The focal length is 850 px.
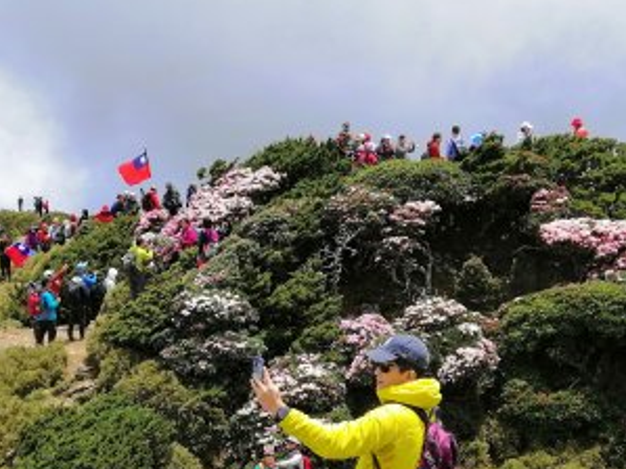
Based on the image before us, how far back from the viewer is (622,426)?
1673 centimetres

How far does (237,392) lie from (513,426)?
5.81 metres

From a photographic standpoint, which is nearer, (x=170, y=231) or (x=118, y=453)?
(x=118, y=453)

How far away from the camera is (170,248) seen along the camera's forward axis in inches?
974

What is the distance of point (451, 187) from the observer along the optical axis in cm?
2234

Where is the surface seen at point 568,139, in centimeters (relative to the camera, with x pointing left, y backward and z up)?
(-703, -2498, 258)

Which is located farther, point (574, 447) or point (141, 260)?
point (141, 260)

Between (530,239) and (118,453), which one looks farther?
(530,239)

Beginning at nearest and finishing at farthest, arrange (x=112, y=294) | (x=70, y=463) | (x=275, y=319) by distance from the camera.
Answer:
(x=70, y=463), (x=275, y=319), (x=112, y=294)

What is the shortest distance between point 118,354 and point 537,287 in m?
10.2

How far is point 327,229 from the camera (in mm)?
22508

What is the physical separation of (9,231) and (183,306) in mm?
30356

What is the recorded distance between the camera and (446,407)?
17.7 meters

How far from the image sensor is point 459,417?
57.2 feet

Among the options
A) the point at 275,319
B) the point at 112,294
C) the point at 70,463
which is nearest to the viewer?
the point at 70,463

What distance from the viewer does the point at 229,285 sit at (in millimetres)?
20711

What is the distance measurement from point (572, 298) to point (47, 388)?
1186 cm

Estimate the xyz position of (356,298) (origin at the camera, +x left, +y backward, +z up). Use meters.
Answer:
(-1.08, -21.49, -1.61)

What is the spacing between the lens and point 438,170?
22.8 m

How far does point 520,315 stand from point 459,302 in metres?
2.56

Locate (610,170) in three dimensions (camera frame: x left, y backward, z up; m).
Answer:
(-7.65, -23.36, 1.59)

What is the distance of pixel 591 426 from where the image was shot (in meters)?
16.9

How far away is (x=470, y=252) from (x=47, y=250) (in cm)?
1804
